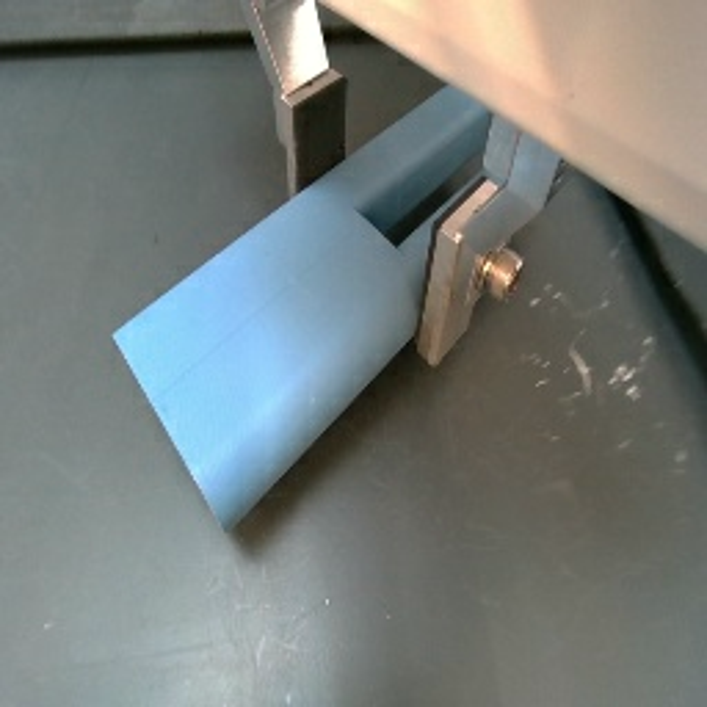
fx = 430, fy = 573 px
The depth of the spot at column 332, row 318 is 11 cm.
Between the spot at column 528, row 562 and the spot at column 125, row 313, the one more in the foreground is the spot at column 528, row 562.
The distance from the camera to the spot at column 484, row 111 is 17 cm.
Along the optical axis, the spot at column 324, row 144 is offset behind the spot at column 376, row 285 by 2 cm.
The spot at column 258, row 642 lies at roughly 11 cm from the camera.
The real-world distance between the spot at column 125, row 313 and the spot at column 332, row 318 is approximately 9 cm.
